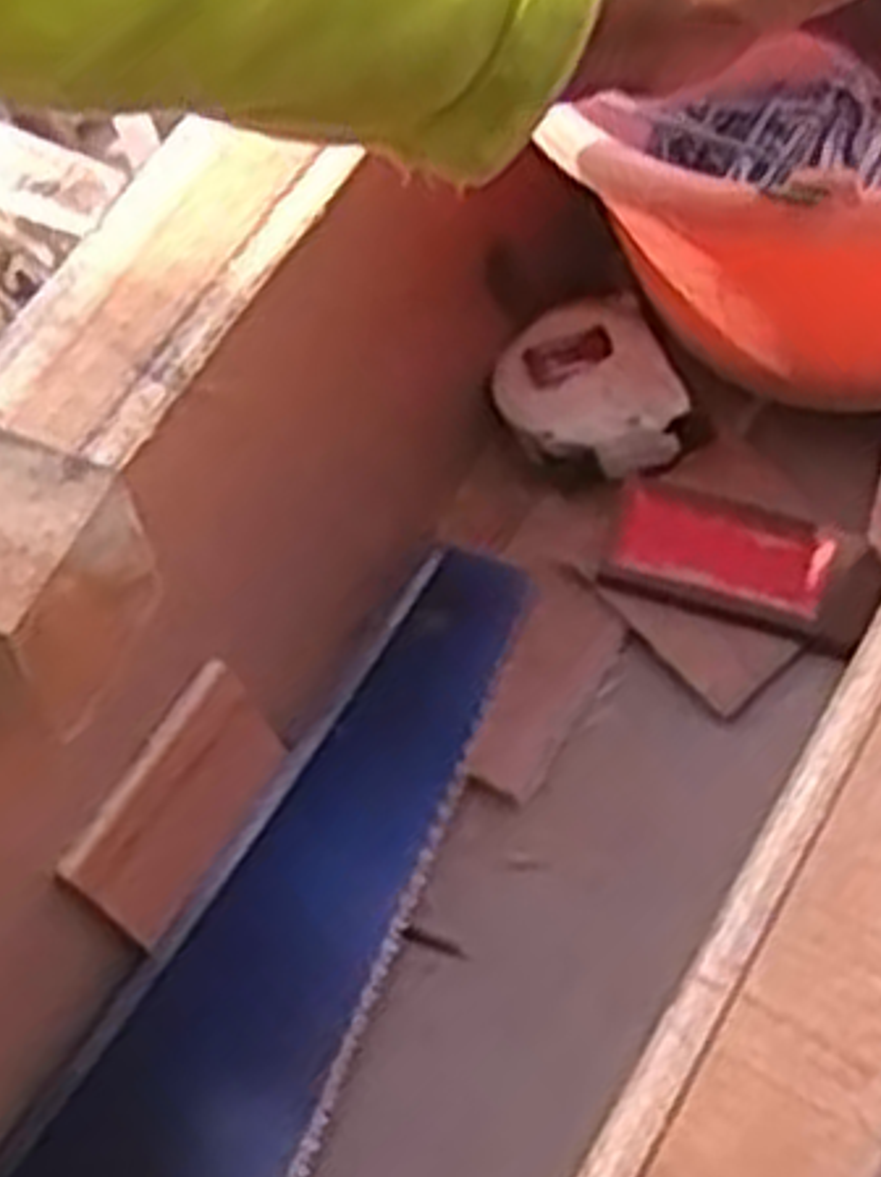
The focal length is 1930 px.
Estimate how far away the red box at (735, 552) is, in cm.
67.8
